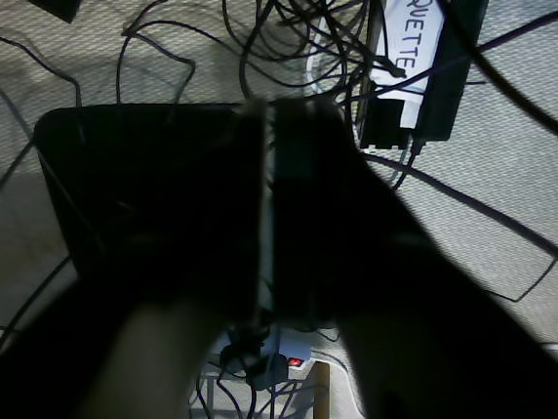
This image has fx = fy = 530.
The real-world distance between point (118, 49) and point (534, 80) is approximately 55.7 centimeters.
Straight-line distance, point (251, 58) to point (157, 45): 12.1 centimeters.
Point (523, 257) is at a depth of 93.5 centimeters.
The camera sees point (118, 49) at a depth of 67.7 centimeters.
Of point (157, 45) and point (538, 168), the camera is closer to point (157, 45).
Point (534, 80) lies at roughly 70.3 centimeters from the camera.
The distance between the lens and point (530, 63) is 68.7 centimeters.
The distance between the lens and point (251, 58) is 67.6 centimeters.
